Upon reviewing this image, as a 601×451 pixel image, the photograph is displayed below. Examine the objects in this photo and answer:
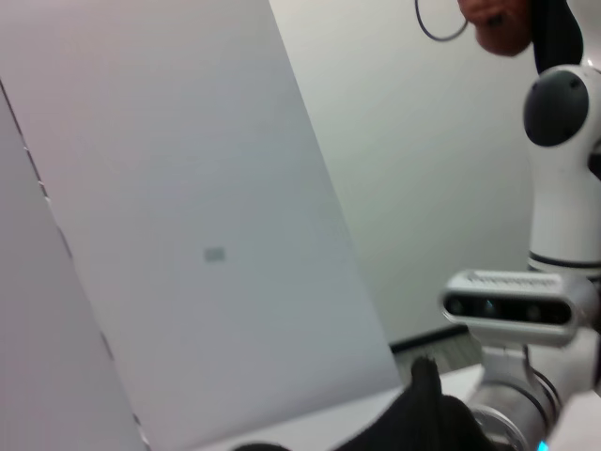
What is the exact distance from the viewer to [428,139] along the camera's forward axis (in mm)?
2200

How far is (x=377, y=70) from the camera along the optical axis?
7.066 feet

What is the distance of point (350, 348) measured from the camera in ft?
2.834

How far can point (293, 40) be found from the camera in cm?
213.2

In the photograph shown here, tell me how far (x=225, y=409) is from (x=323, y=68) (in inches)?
61.38

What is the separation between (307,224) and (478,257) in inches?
63.50

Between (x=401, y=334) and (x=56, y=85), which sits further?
(x=401, y=334)

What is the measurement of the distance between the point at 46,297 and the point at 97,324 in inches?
4.47

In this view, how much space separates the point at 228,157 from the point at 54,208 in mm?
266

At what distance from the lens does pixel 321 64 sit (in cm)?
215.0

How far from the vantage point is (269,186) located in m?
0.834

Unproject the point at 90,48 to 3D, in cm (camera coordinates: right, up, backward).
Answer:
(-28.5, 25.2, -80.9)

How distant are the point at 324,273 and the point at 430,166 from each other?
58.38 inches

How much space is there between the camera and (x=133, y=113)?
0.822 m

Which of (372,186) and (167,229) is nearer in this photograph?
(167,229)

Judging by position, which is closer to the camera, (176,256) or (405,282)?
(176,256)

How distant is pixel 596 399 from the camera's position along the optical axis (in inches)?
24.66

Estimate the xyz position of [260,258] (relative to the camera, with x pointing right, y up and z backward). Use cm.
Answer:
(-5.0, -4.6, -85.0)

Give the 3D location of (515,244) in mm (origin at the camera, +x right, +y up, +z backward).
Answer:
(871, -65, -2273)

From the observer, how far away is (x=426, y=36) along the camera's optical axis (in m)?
2.125

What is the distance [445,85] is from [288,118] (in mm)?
1509
